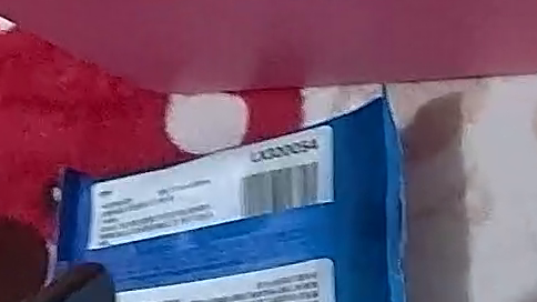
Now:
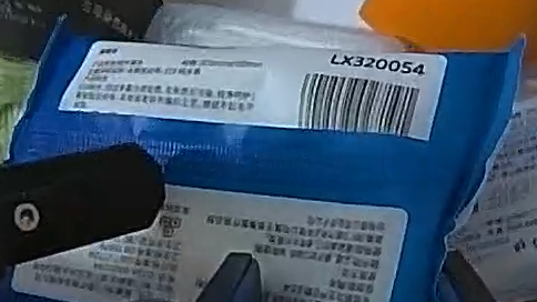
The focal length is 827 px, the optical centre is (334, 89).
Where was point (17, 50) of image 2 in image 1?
out of view
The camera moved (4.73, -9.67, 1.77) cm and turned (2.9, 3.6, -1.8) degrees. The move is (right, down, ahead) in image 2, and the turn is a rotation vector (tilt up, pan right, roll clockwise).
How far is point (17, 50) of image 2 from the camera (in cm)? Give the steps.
Match in image 1: out of view, so can't triangulate
Estimated depth ≈ 22.1 cm
